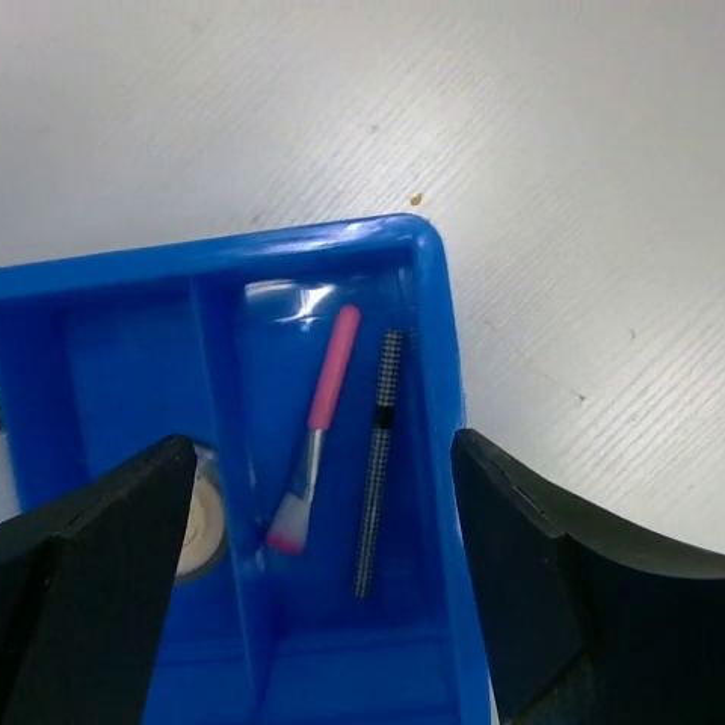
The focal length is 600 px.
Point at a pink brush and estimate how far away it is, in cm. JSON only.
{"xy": [290, 521], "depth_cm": 28.2}
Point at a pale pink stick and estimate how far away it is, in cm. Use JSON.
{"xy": [348, 320], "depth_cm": 27.1}
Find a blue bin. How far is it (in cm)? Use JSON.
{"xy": [106, 354], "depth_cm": 28.1}
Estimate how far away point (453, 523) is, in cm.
20.6
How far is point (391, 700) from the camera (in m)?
0.24
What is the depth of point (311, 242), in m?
0.20
